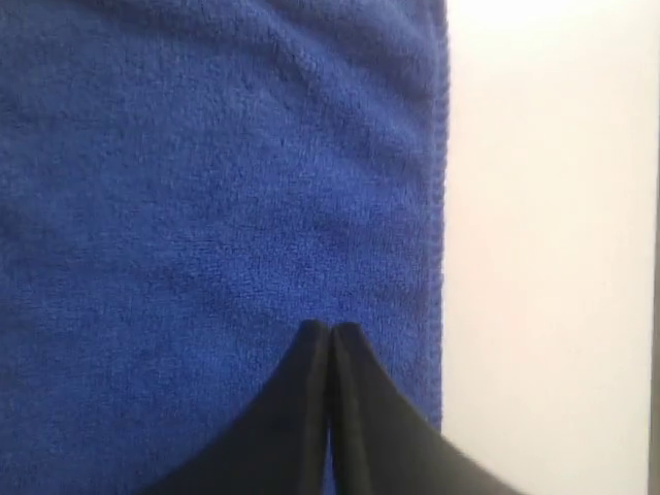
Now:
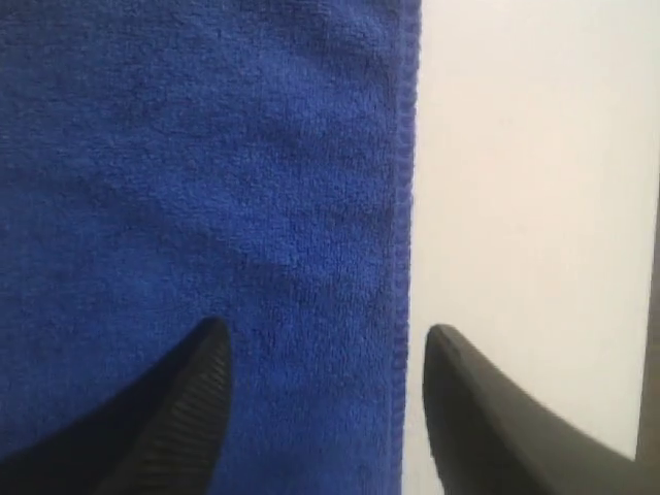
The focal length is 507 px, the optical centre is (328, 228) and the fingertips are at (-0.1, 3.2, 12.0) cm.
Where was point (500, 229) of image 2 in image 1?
[519, 304]
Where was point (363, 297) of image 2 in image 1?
[402, 367]
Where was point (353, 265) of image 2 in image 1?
[392, 338]
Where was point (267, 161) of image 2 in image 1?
[319, 248]
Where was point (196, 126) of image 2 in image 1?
[261, 220]
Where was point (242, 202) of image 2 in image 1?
[299, 285]
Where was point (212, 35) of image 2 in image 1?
[277, 144]
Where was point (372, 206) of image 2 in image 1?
[409, 286]
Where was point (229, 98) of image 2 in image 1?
[289, 196]
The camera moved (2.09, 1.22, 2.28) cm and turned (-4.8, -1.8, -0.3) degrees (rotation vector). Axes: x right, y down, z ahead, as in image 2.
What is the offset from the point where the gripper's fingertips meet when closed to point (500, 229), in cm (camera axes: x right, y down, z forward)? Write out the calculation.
In image 1: (519, 304)
Lens distortion: small
Corrected for the turn = (519, 304) rotated by (4.8, 1.8, 0.3) degrees = (535, 263)
Shift in x = 535 - 500 = 35 px
Pixels from centre = 535 - 328 = 207 px
Depth = (focal length × move right - pixels from centre × move ahead) / shift = (507 × 2.09 - 207 × 2.28) / 35 = (1059.63 - 471.96) / 35 = 587.67 / 35 = 16.8 cm
Right of the camera = (x - centre x) × depth / focal length = (500 - 328) × 16.8 / 507 = 5.7 cm
Down from the camera = (y - centre y) × depth / focal length = (229 - 228) × 16.8 / 507 = 0.0 cm
From the fingertips = (right, down, depth) - fingertips = (5.7, 0.0, 16.8) - (-0.1, 3.2, 12.0) = (5.8, -3.2, 4.8) cm
Between the fingers? no
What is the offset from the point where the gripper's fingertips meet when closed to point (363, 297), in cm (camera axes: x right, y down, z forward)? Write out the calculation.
In image 1: (402, 367)
Lens distortion: small
Corrected for the turn = (402, 367) rotated by (4.8, 1.8, 0.3) degrees = (416, 323)
Shift in x = 416 - 363 = 53 px
Pixels from centre = 416 - 328 = 88 px
Depth = (focal length × move right - pixels from centre × move ahead) / shift = (507 × 2.09 - 88 × 2.28) / 53 = (1059.63 - 200.64) / 53 = 858.99 / 53 = 16.2 cm
Right of the camera = (x - centre x) × depth / focal length = (363 - 328) × 16.2 / 507 = 1.1 cm
Down from the camera = (y - centre y) × depth / focal length = (297 - 228) × 16.2 / 507 = 2.2 cm
From the fingertips = (right, down, depth) - fingertips = (1.1, 2.2, 16.2) - (-0.1, 3.2, 12.0) = (1.2, -1.0, 4.2) cm
Between the fingers? no
